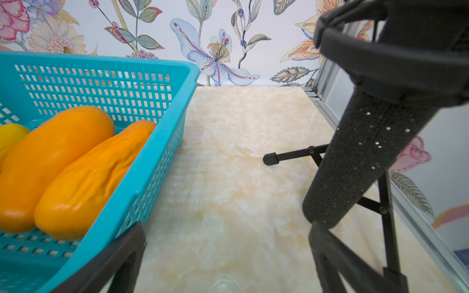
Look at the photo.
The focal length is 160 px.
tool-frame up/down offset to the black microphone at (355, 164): 0.014 m up
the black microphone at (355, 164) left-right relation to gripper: right
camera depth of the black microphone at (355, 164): 0.130 m
